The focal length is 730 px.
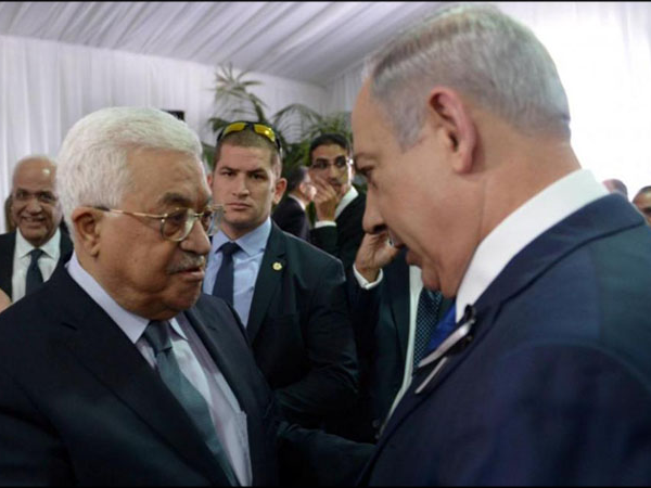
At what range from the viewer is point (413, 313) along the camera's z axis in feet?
7.15

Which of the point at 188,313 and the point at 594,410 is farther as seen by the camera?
the point at 188,313

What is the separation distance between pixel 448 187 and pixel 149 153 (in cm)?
61

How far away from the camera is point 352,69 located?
8.86 m

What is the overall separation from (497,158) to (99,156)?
739 millimetres

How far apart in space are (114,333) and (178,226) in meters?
0.24

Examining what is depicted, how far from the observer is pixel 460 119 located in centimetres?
96

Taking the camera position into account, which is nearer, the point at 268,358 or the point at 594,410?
the point at 594,410

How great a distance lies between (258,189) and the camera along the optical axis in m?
2.41

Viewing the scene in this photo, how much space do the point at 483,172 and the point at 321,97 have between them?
28.5ft

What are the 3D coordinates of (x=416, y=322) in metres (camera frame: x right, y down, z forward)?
(0.27, 0.23, 2.17)

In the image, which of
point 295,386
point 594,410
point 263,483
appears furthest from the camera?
point 295,386

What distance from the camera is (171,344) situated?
55.8 inches

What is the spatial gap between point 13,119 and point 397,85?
6269 millimetres

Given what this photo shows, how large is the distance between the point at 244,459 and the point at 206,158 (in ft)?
18.2

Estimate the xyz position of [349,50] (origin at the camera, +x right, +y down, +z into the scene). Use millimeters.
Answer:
(277, -2199, 8328)

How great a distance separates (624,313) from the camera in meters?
0.80

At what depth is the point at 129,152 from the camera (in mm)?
1337

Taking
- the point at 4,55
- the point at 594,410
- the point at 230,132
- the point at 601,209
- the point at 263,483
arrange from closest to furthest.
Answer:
the point at 594,410
the point at 601,209
the point at 263,483
the point at 230,132
the point at 4,55

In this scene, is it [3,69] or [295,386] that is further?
[3,69]

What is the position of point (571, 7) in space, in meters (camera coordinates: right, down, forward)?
(2.08, -2.01, 6.21)

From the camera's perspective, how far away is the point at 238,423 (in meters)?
1.42

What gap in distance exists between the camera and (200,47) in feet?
25.0
